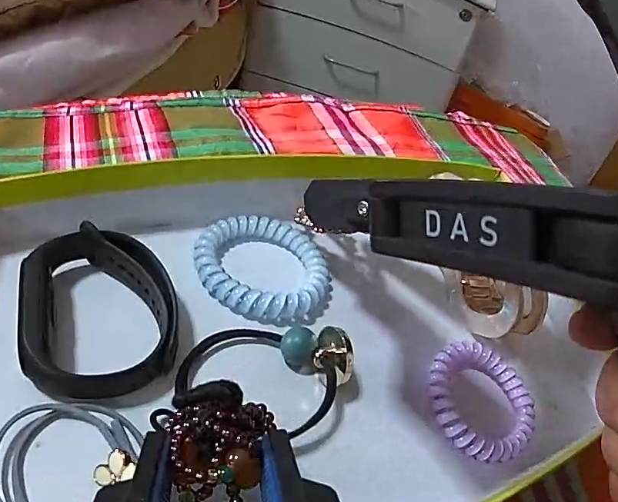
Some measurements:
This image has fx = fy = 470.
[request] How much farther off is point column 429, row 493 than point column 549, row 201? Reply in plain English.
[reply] Approximately 7.0 cm.
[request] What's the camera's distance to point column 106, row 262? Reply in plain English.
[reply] Around 16.3 cm.
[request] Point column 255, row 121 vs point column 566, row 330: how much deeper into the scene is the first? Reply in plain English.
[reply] The gap is 4.3 cm.
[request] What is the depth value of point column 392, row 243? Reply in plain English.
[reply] It's about 9.9 cm away.
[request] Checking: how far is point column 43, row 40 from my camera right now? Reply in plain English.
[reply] Maybe 37.0 cm.
